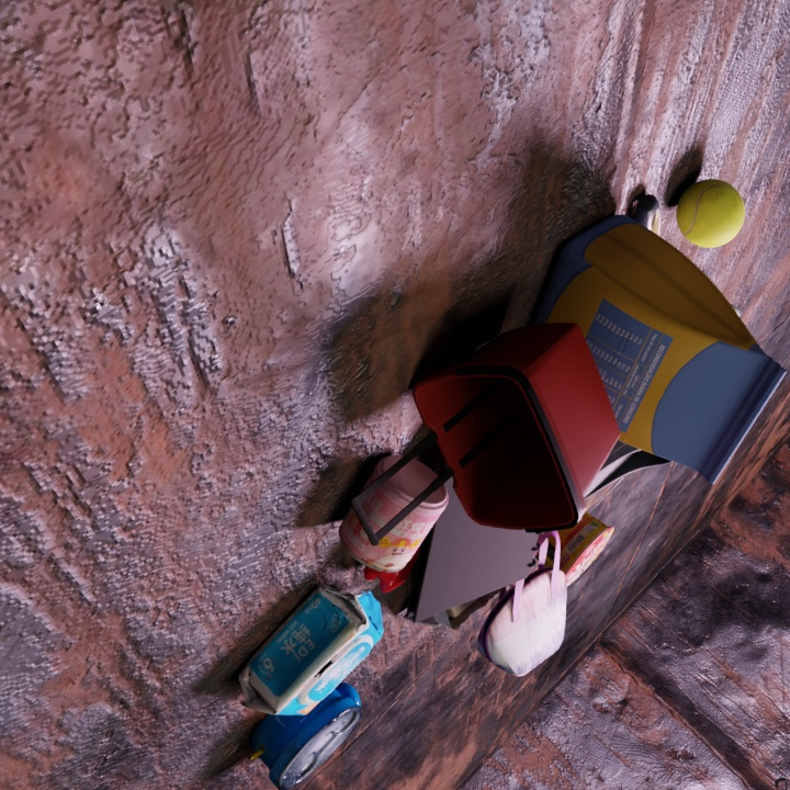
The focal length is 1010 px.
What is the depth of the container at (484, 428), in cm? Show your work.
Opposite edges: (355, 498), (585, 496)
True size ≈ 17.9 cm
Size in pixels = √((585 − 355)² + (498 − 496)²) = 230 px
Depth = focal length × true size / size in pixels = 1010 × 17.9 / 230 = 78.6 cm
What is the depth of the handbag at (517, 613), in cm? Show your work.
Opposite edges: (558, 532), (481, 652)
True size ≈ 16.0 cm
Size in pixels = √((558 − 481)² + (652 − 532)²) = 143 px
Depth = focal length × true size / size in pixels = 1010 × 16.0 / 143 = 113.0 cm
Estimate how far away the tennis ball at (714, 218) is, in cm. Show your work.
Opposite edges: (675, 213), (745, 213)
True size ≈ 6.7 cm
Size in pixels = 745 − 675 = 70 px
Depth = focal length × true size / size in pixels = 1010 × 6.7 / 70 = 96.7 cm
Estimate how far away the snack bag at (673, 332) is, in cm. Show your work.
Opposite edges: (568, 240), (737, 447)
True size ≈ 23.2 cm
Size in pixels = √((737 − 568)² + (447 − 240)²) = 267 px
Depth = focal length × true size / size in pixels = 1010 × 23.2 / 267 = 87.8 cm
